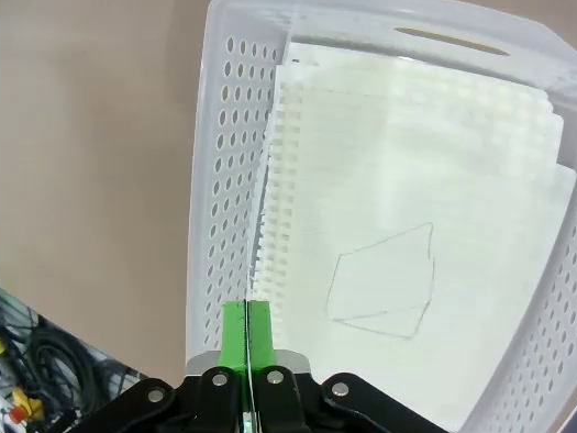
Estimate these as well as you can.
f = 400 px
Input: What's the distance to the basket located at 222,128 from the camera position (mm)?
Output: About 191 mm.
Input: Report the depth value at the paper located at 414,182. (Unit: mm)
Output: It's roughly 223 mm from the lens.
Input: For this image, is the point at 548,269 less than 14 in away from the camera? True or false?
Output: true
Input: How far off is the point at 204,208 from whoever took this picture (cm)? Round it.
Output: Depth: 19 cm.
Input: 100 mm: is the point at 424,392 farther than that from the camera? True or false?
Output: true
